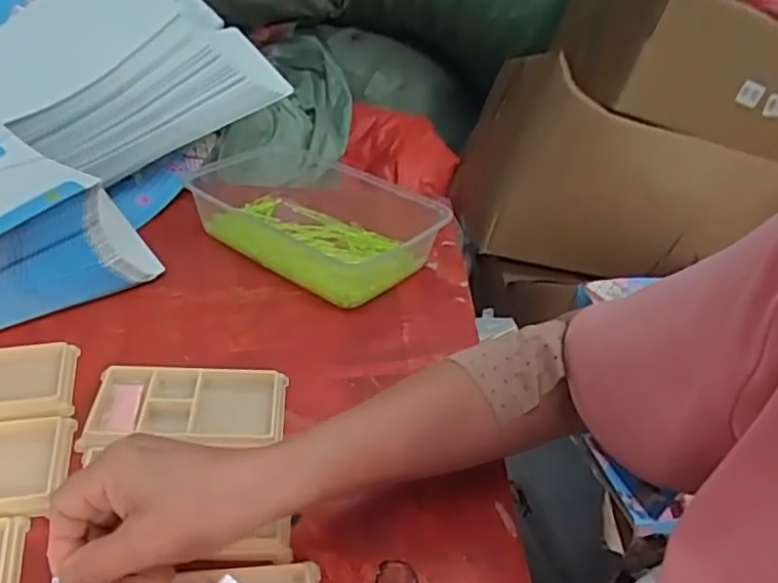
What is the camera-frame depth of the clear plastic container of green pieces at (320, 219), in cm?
61.5
